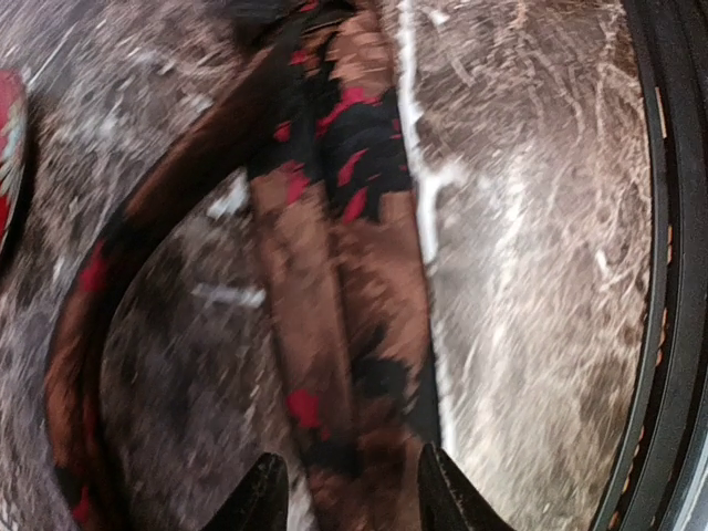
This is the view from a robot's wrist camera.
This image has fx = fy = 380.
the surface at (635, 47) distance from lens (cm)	13
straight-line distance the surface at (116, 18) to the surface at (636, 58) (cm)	27
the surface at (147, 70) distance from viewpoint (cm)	15
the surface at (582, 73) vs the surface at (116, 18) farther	surface at (116, 18)
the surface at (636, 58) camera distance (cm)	13
